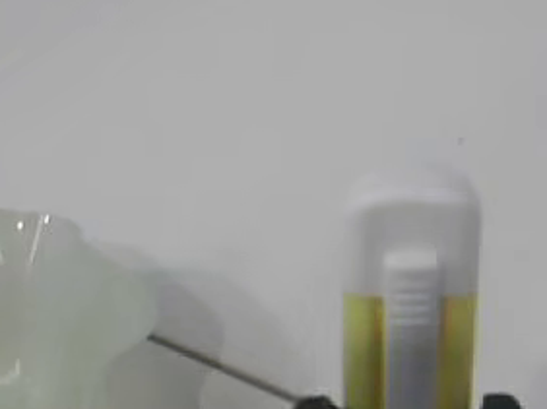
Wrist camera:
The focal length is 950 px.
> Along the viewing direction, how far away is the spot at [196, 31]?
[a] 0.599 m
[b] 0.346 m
[a] 0.599 m
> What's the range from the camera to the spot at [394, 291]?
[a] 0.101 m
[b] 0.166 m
[a] 0.101 m
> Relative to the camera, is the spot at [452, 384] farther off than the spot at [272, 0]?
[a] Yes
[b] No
[b] No
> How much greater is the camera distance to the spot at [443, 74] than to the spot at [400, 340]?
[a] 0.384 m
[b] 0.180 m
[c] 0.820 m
[a] 0.384 m
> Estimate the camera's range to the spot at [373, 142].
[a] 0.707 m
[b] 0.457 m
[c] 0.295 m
[b] 0.457 m
